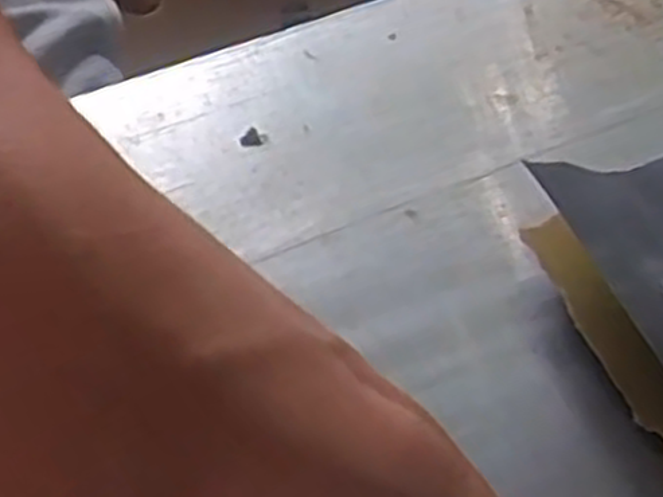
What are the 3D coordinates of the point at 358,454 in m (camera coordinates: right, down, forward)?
(0.003, 0.025, 0.122)

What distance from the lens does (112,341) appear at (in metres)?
0.116

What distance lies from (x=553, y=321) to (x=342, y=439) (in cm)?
9.8

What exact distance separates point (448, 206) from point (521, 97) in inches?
1.57

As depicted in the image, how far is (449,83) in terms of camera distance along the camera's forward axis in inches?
10.30

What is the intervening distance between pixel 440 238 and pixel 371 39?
0.227 feet

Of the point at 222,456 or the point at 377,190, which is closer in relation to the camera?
the point at 222,456

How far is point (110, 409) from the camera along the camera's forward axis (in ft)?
0.378

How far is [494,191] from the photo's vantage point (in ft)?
0.763

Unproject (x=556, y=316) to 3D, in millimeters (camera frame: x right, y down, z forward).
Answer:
(46, 14, 209)

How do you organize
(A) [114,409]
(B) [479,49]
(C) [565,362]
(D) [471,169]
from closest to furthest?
1. (A) [114,409]
2. (C) [565,362]
3. (D) [471,169]
4. (B) [479,49]

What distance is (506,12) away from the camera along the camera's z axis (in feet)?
0.889

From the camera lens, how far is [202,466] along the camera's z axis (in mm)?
118

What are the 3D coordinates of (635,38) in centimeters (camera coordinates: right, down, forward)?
(7.9, -5.4, 26.1)

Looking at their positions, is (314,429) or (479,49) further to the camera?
(479,49)

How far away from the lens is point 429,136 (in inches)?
9.88

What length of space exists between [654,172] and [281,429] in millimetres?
135

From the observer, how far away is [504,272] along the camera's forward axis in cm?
21.9

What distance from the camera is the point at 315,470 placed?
0.120 meters

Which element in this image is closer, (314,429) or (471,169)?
(314,429)

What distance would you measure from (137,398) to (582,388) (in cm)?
11.6

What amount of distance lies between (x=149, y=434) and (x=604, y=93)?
0.560ft

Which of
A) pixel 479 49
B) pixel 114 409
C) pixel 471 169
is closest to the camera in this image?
pixel 114 409
